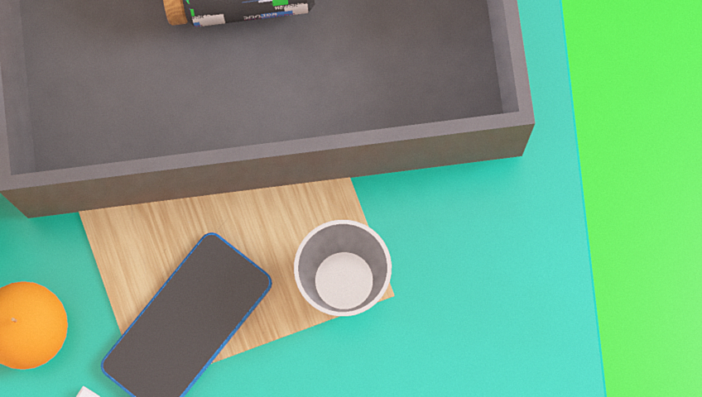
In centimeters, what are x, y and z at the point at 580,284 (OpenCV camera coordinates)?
(18.2, 6.9, 145.8)

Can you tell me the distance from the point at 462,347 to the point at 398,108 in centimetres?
20.0

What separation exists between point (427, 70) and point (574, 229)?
17.5cm

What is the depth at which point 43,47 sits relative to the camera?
1.495m

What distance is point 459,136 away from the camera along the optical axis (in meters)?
1.369

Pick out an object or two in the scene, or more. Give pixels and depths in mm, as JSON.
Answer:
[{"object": "cup", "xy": [343, 268], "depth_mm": 1456}]

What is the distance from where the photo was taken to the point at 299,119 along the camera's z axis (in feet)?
4.861

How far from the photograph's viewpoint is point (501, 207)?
1470mm

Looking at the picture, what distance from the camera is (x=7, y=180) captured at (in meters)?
1.356

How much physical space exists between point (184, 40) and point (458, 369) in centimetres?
34.7

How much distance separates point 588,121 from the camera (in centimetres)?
239.6

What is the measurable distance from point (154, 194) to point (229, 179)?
0.065 meters

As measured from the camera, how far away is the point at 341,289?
4.768 ft

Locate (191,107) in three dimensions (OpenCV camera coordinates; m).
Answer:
(-0.129, -0.073, 1.484)

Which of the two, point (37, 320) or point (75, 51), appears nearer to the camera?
point (37, 320)

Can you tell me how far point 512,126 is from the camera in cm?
135.9
